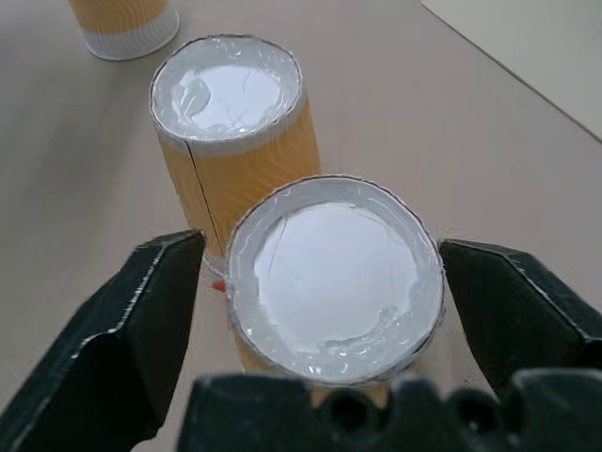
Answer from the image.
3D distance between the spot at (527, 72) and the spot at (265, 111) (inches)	9.2
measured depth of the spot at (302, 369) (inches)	3.1
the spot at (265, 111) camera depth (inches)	4.6
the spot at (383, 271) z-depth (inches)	3.6
